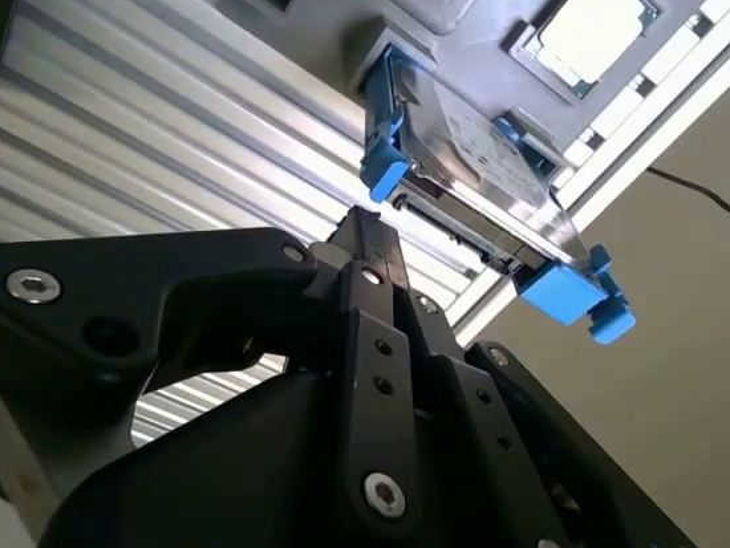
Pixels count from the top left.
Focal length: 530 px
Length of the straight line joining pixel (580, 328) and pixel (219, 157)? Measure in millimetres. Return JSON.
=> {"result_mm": 1378}
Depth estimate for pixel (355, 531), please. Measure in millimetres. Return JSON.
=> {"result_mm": 61}
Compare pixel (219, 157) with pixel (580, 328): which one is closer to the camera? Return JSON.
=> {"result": "pixel (219, 157)"}
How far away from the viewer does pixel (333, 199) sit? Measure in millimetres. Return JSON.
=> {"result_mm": 352}
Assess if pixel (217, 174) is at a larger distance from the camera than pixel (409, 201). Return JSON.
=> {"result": true}
